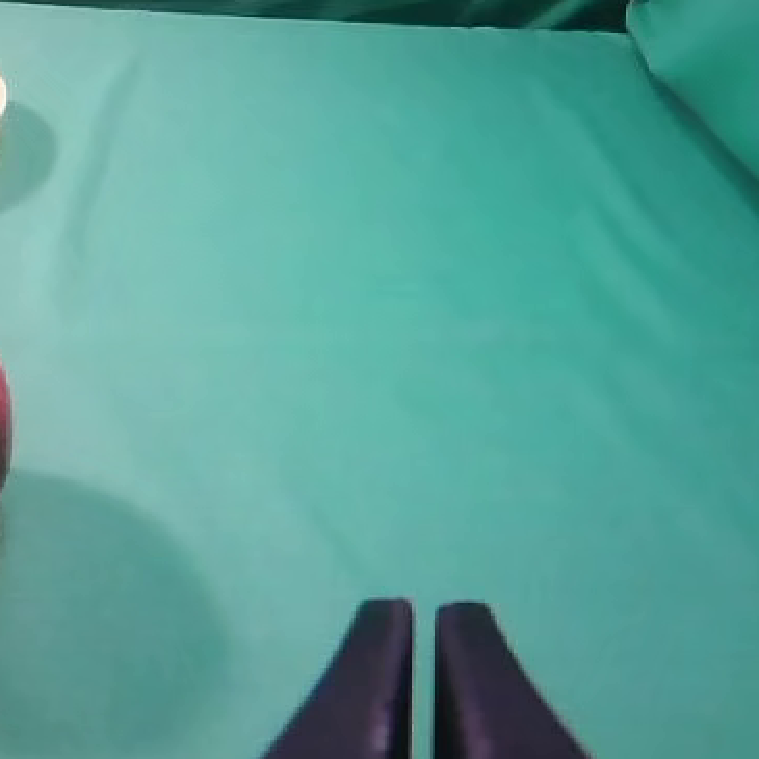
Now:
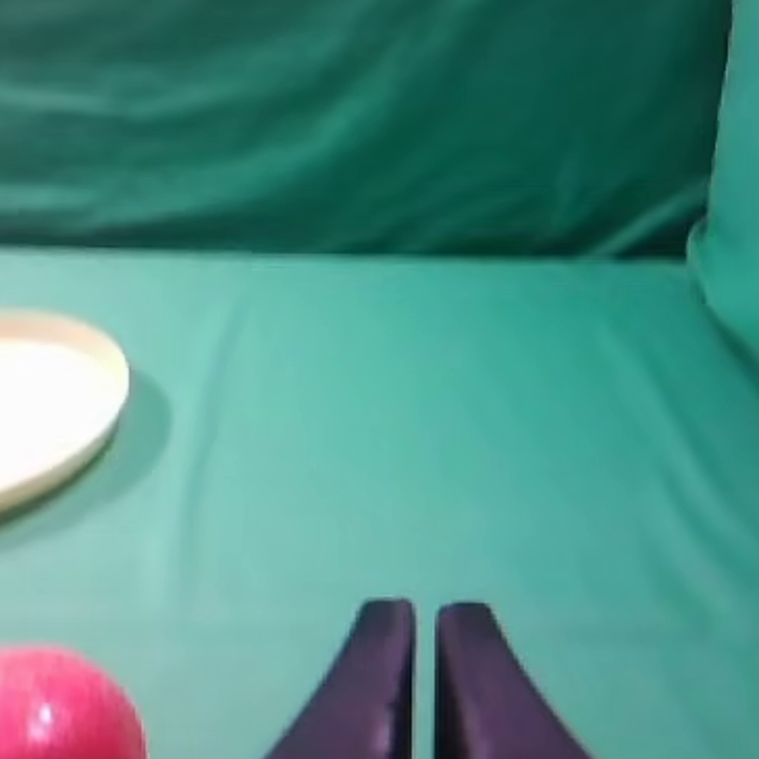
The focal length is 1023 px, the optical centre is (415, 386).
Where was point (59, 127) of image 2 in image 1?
out of view
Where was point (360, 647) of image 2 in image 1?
on the gripper
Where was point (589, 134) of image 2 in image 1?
out of view
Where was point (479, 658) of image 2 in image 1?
on the gripper
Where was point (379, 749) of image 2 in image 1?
on the gripper
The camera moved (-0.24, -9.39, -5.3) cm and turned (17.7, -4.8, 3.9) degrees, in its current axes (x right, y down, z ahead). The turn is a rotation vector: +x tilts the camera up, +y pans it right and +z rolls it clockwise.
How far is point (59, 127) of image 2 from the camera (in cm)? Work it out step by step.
In image 1: out of view, so can't triangulate
Estimated depth ≈ 65.6 cm
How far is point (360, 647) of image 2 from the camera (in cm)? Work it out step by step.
In image 1: it moves with the camera, so can't triangulate
Estimated depth ≈ 10.3 cm
